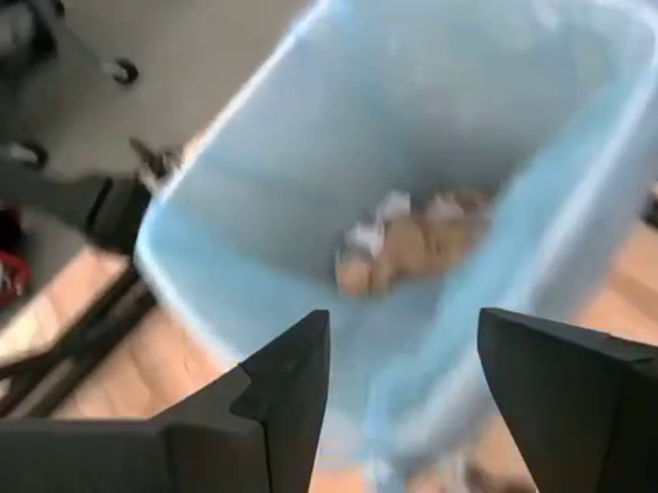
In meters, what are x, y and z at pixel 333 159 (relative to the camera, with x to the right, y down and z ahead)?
(0.004, -0.061, 0.312)

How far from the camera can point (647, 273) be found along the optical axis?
0.382 meters

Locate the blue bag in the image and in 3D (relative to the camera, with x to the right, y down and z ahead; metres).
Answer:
(607, 163), at (0.104, -0.031, 0.158)

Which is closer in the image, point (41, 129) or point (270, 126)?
point (270, 126)

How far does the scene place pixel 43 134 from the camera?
7.640ft

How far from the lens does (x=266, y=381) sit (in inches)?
2.70

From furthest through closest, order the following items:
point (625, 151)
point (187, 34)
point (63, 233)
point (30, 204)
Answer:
point (187, 34)
point (63, 233)
point (30, 204)
point (625, 151)

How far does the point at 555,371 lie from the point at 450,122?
291 mm

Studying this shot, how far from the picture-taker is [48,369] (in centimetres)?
55.4

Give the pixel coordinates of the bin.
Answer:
[409,240]

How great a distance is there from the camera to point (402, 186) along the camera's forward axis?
1.242ft

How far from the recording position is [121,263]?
0.646 m

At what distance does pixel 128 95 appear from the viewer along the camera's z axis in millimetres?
2187

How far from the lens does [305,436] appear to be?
0.257ft

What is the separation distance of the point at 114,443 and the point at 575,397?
2.49 inches

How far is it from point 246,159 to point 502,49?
17.2 cm

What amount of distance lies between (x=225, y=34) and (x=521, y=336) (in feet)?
7.600

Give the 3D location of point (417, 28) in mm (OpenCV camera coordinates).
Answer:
(56, -138, 276)
